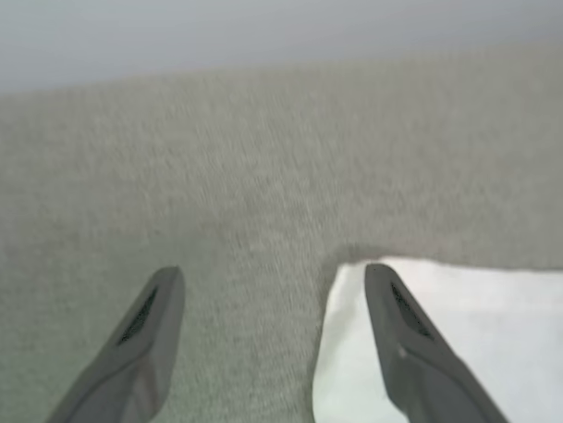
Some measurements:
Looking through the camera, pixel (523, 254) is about twenty-one centimetres away.
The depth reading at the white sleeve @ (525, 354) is nineteen centimetres.
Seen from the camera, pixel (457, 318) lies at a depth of nineteen centimetres.
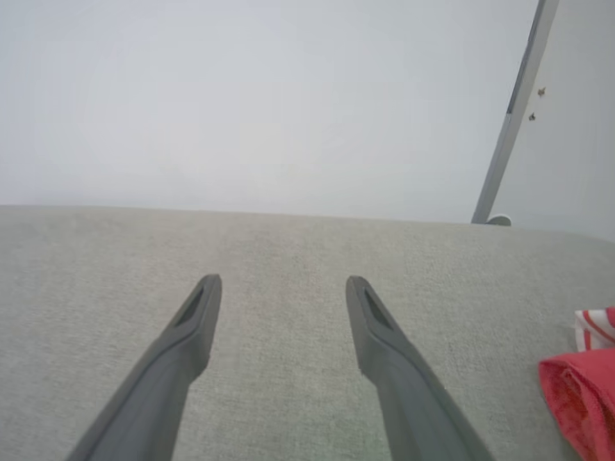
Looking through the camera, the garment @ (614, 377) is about sixteen centimetres away.
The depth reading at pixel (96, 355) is twenty centimetres.
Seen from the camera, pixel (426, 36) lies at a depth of forty-five centimetres.
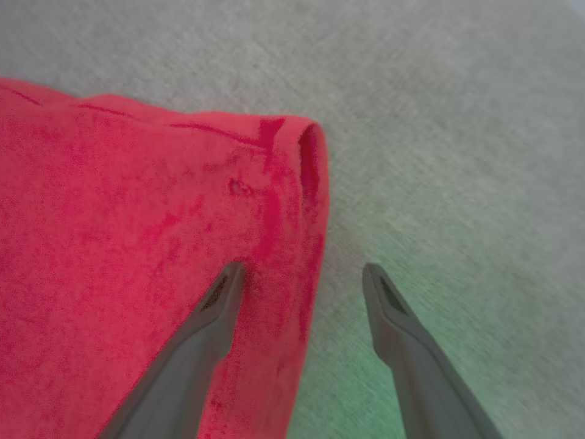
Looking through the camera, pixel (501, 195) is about ten centimetres away.
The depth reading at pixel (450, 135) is eleven centimetres.
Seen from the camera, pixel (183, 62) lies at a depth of eleven centimetres.
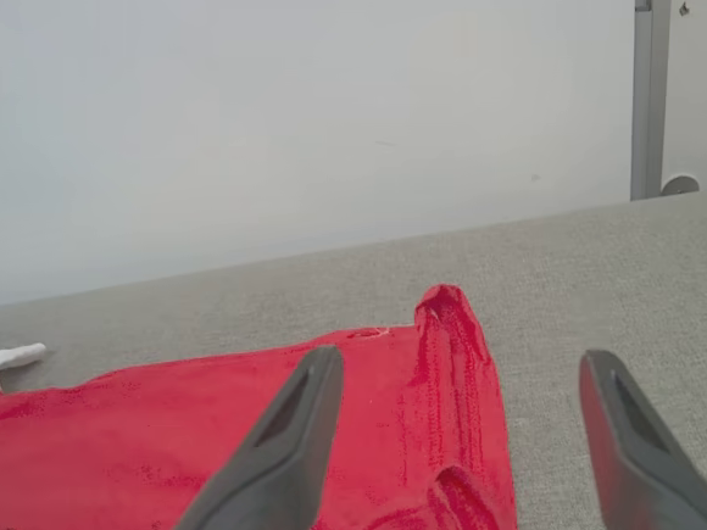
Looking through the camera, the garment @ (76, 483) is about thirty centimetres away.
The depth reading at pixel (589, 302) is thirty-two centimetres.
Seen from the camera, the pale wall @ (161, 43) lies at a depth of fifty-seven centimetres.
